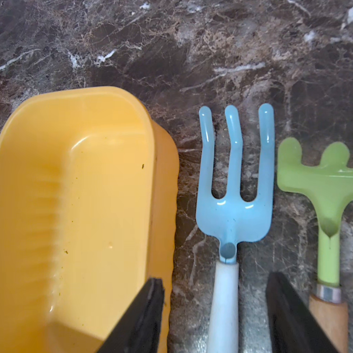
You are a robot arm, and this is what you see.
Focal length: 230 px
How big is the sideways gap from the hand to the pale blue rake at 232,204, and which way?
Right: 1.9 cm
Determine the axial distance between the fingertips and the pale blue rake at 232,204.
9.1 cm
